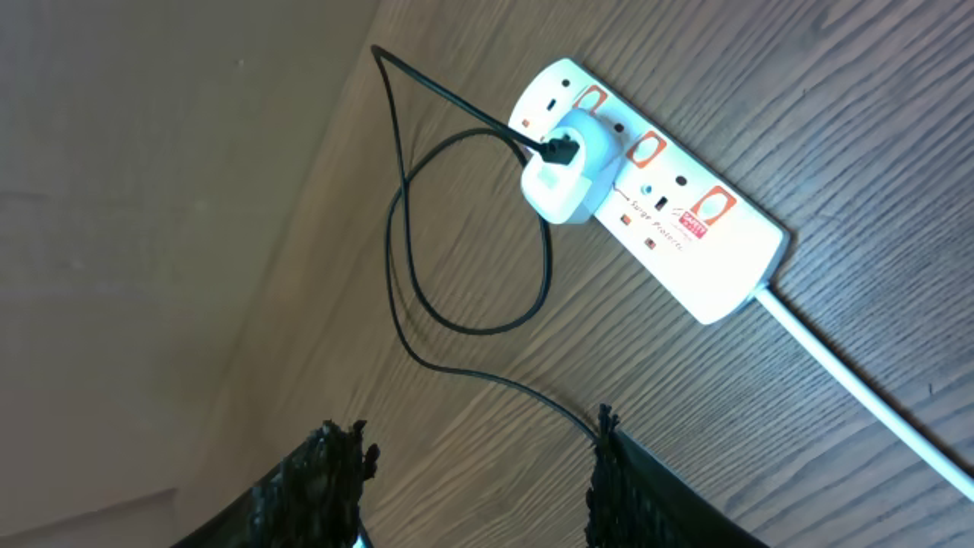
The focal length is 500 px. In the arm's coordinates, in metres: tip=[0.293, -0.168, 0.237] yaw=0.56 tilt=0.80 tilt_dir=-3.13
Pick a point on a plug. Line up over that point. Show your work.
Plug: pixel (569, 174)
Spot straight below the gripper: (773, 318)
Offset right in the picture ≈ -0.102 m
Offset up in the picture ≈ 0.086 m
Picture right, in the arm's axes = (cos(yaw), sin(yaw)) = (cos(0.56), sin(0.56)) = (0.847, 0.531)
Picture up, in the arm's axes = (-sin(yaw), cos(yaw)) = (-0.531, 0.847)
Move = offset right * picture right + offset up * picture up = -0.102 * (0.847, 0.531) + 0.086 * (-0.531, 0.847) = (-0.132, 0.019) m
Goal = tip + move = (0.293, -0.168) + (-0.132, 0.019) = (0.161, -0.149) m
Distance to move = sqrt((-0.132)^2 + 0.019^2) = 0.133 m
Lined up before the move (within 0.02 m)? 0.133 >= 0.02, so no
